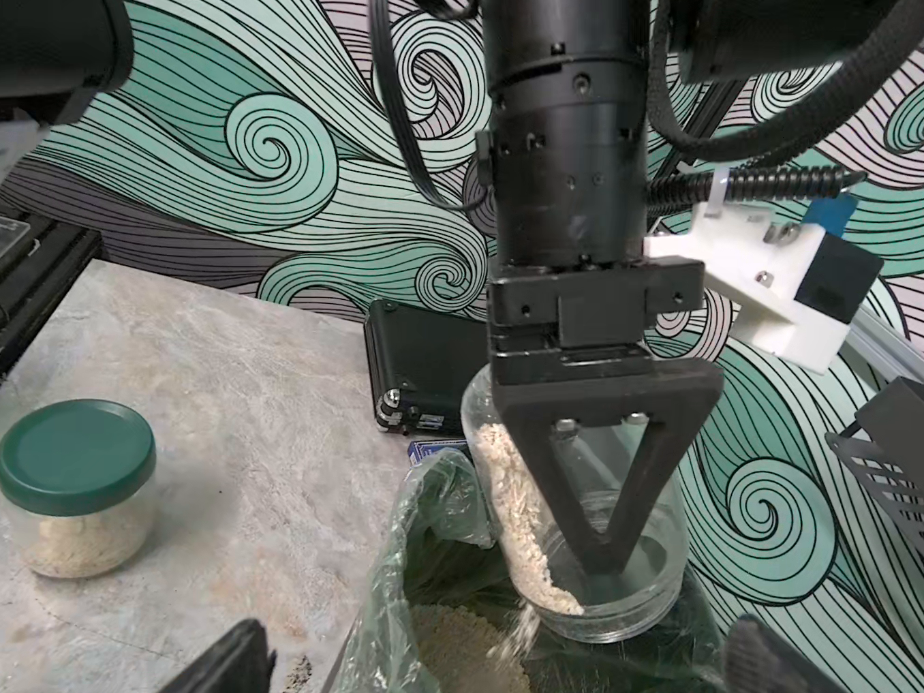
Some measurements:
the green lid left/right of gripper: left
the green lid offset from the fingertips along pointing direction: 19.2 centimetres
